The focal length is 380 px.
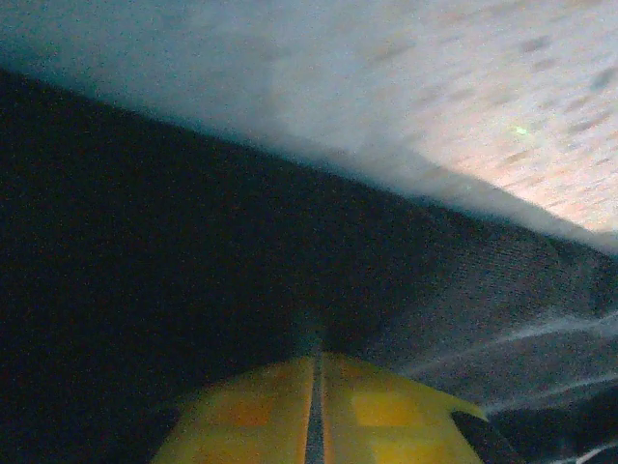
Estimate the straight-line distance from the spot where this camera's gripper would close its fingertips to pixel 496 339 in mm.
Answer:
60

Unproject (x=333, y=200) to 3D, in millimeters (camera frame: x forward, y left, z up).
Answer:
(64, -4, 5)

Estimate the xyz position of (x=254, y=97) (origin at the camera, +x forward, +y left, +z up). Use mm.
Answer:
(48, 7, 17)

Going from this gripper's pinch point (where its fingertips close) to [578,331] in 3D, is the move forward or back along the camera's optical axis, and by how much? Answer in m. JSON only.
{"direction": "forward", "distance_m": 0.053}

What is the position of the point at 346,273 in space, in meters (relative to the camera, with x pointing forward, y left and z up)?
(0.077, -0.008, -0.009)

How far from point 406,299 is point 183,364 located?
0.052m

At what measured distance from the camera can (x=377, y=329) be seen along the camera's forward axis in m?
0.094

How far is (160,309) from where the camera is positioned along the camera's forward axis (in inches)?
2.62

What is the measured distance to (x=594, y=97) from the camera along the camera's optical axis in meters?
0.071

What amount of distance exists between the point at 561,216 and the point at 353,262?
0.058 metres

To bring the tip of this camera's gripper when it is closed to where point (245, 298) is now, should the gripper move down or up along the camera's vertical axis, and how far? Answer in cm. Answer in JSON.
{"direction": "up", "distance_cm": 2.2}

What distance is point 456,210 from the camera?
77mm

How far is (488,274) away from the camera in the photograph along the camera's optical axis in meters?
0.094

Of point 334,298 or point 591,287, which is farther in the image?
point 591,287

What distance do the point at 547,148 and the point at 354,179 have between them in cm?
4.3

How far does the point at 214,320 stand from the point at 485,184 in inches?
2.36

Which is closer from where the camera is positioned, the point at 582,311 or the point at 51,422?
the point at 51,422

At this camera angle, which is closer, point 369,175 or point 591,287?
point 369,175

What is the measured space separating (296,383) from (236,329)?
16 millimetres

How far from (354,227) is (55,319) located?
53 mm

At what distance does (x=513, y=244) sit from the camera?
0.090m

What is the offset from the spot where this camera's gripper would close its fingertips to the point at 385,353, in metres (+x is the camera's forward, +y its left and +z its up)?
(0.009, -0.020, 0.001)

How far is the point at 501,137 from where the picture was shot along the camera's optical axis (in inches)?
2.71

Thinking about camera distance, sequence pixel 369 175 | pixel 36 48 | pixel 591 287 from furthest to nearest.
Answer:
pixel 591 287 → pixel 369 175 → pixel 36 48

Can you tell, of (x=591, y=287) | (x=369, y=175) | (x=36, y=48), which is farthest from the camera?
(x=591, y=287)

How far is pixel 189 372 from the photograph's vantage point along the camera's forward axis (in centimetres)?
7.9

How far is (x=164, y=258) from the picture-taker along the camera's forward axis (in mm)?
60
